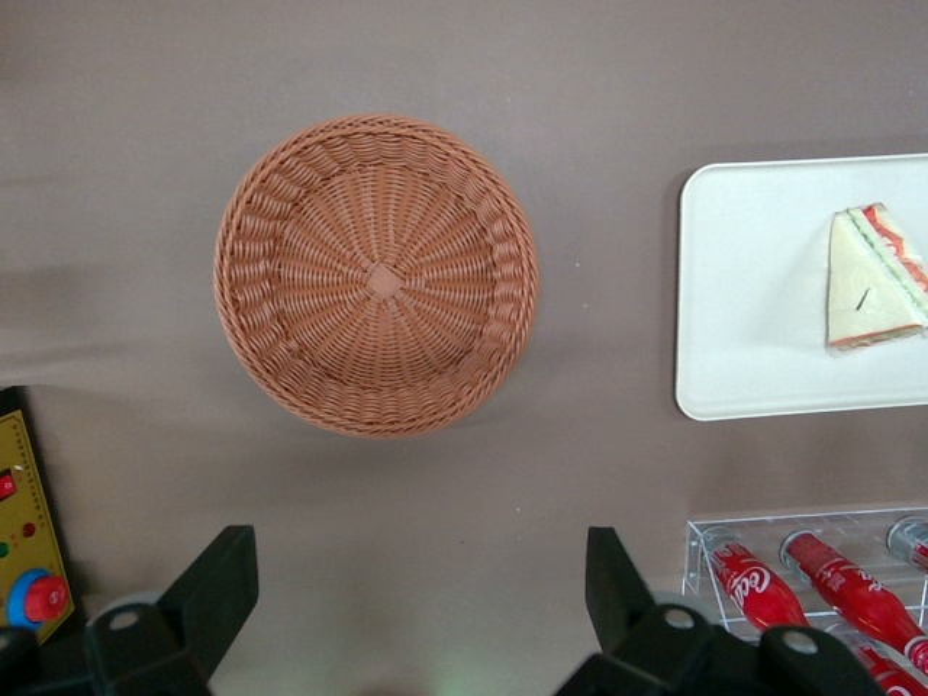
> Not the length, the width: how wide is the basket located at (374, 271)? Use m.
0.290 meters
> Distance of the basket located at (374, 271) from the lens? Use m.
0.554 meters
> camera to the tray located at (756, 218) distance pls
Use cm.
57.0 centimeters
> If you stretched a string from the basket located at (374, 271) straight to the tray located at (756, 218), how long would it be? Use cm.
39.0 centimeters
